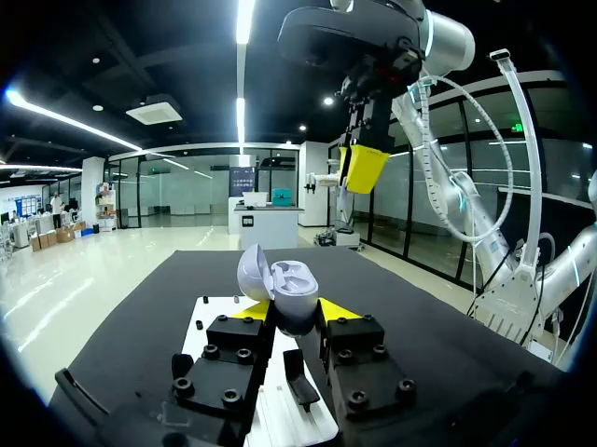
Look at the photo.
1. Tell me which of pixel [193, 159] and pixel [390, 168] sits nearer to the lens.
That would be pixel [390, 168].
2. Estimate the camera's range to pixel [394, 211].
It's about 2.85 m away.
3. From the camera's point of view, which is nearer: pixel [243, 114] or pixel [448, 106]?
It's pixel [448, 106].
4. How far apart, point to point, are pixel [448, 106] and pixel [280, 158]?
~3.94 m
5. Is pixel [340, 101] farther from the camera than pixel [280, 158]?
nope
